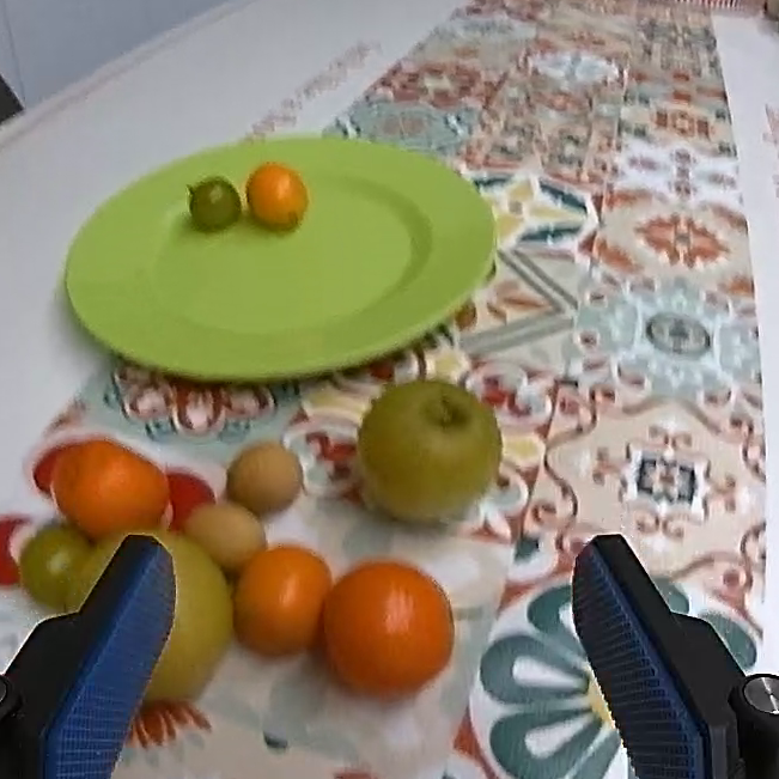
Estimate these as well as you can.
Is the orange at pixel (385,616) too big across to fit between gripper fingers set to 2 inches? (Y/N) N
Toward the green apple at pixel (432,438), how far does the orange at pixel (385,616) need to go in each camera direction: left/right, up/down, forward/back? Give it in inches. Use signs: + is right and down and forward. (+0.6, -1.7, +1.6)
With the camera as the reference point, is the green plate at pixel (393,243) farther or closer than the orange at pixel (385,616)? farther
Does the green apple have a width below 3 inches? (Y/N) Y
